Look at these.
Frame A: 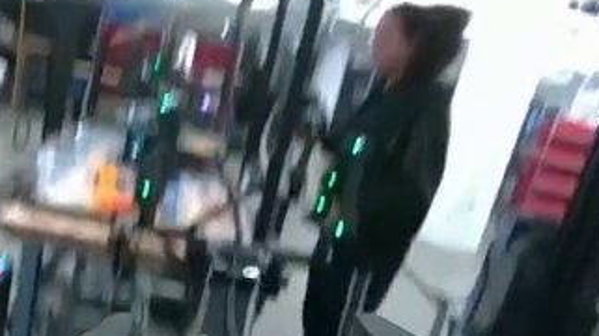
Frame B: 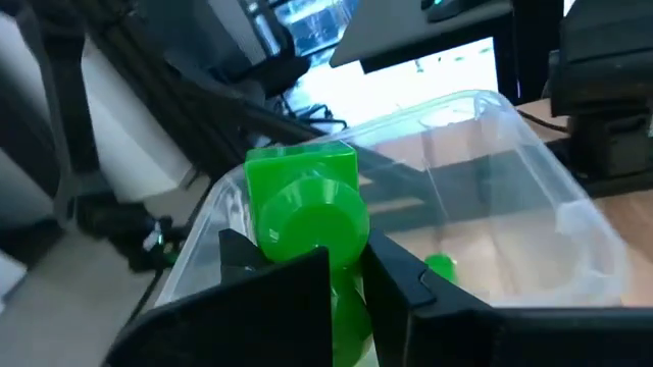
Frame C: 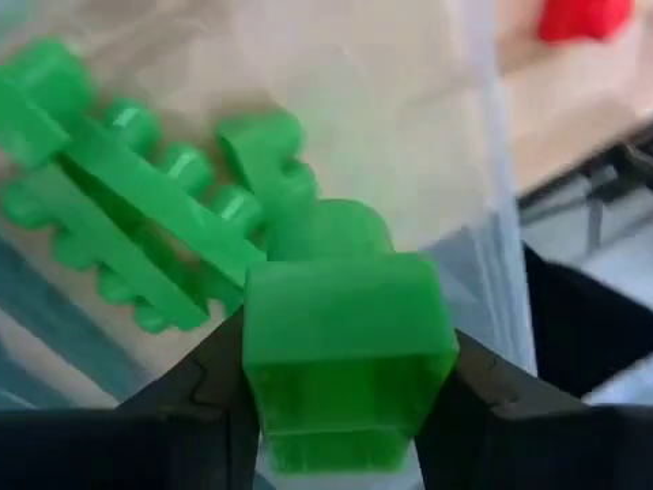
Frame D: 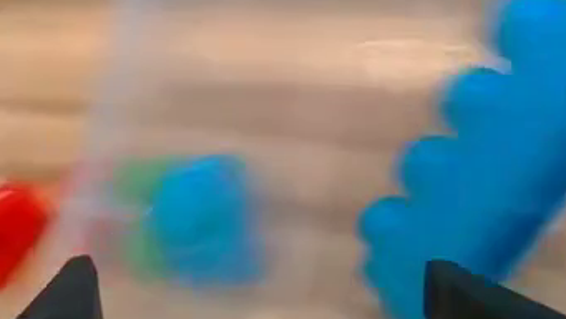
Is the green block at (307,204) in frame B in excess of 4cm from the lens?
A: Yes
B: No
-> A
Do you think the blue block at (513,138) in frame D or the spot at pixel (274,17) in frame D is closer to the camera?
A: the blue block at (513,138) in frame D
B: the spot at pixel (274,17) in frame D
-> A
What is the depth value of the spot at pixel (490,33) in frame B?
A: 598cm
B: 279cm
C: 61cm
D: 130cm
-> C
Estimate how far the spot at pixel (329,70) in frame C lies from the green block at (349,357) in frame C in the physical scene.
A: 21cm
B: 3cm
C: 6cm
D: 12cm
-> A
